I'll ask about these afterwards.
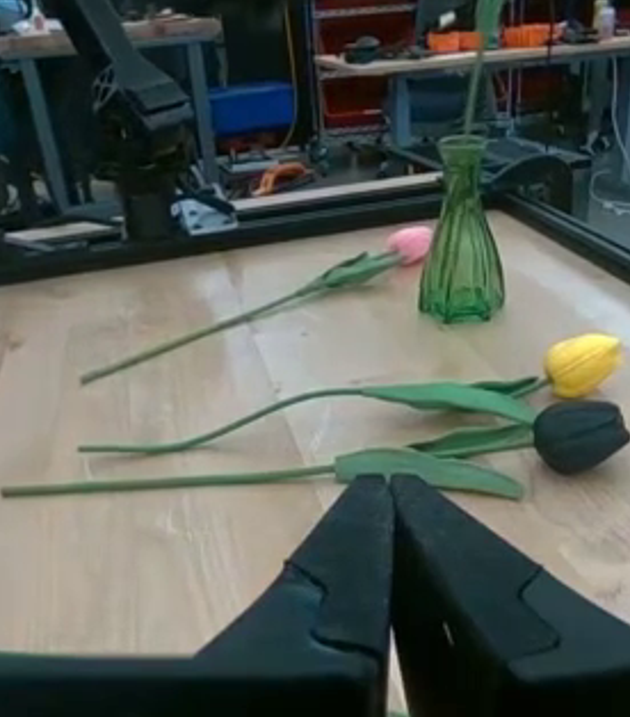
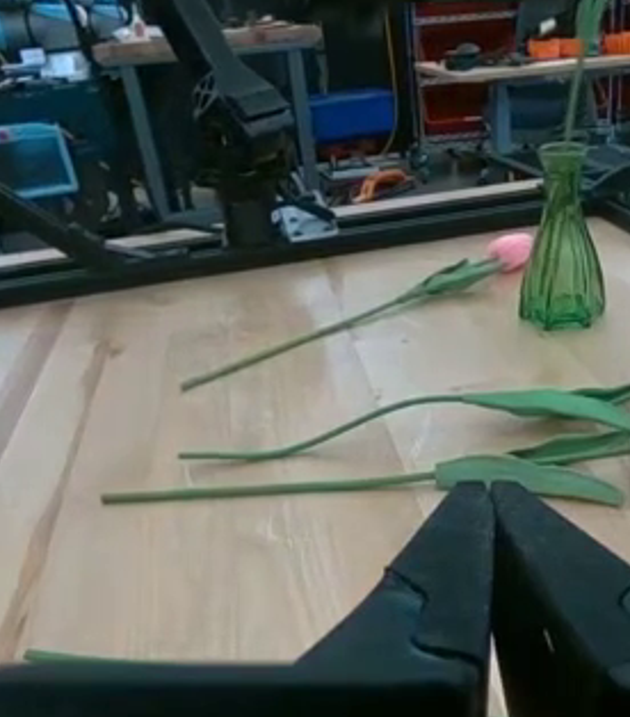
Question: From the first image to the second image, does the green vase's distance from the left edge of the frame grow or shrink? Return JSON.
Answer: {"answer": "grow"}

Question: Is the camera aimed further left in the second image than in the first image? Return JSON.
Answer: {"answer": "yes"}

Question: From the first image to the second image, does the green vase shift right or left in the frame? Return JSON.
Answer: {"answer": "right"}

